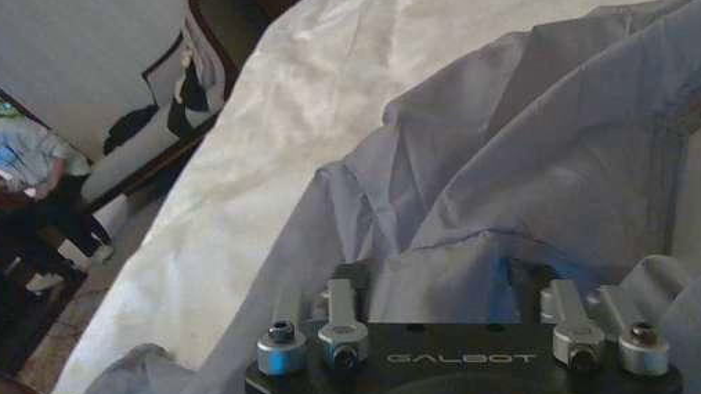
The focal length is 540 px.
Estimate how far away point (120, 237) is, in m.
3.489
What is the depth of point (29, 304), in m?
3.232
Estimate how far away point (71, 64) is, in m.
3.714
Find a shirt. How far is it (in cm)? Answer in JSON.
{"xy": [28, 148], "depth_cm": 324.5}
